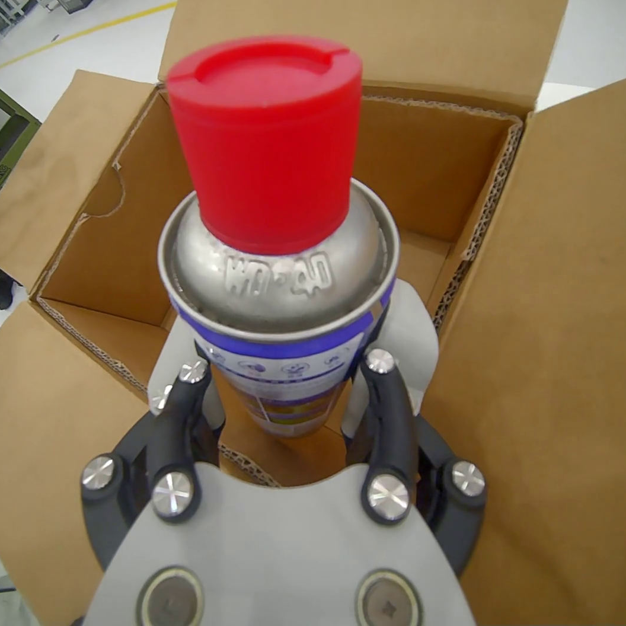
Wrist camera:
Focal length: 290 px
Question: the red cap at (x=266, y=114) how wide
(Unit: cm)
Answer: 3.1

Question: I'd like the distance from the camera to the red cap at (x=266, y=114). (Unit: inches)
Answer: 1.6

